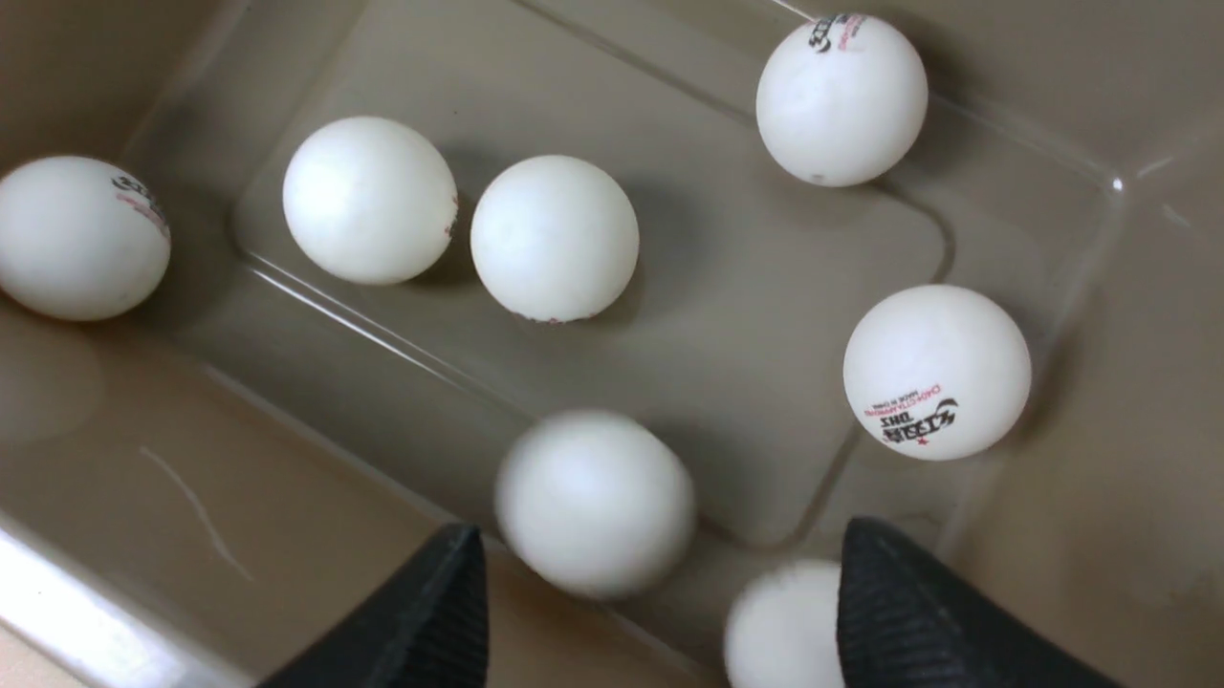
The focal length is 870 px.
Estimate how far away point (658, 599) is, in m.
0.21
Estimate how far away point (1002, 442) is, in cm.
21.6
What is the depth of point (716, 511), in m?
0.22
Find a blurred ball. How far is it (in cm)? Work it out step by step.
Pixel: (593, 503)
Opposite edges: (519, 438), (669, 568)
Size in the image = sqrt((669 - 519)^2 + (568 - 438)^2) = 198 px
Actual size: about 4.4 cm
Depth = focal length * actual size / size in the image = 870 * 4.4 / 198 = 19.3 cm
